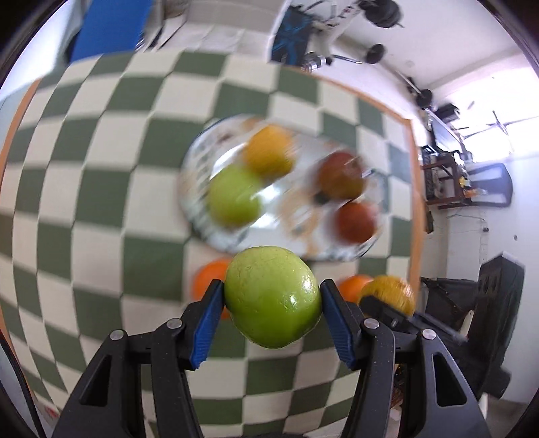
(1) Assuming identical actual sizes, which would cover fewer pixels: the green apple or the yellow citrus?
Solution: the yellow citrus
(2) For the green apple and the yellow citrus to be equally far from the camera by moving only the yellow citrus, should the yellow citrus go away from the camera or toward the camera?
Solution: toward the camera
